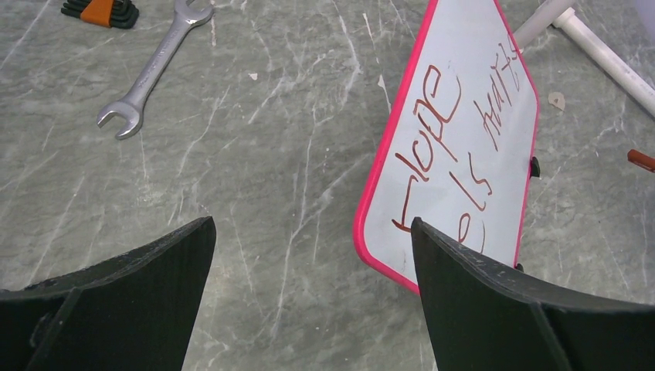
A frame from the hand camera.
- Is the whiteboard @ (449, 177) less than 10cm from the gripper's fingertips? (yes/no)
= no
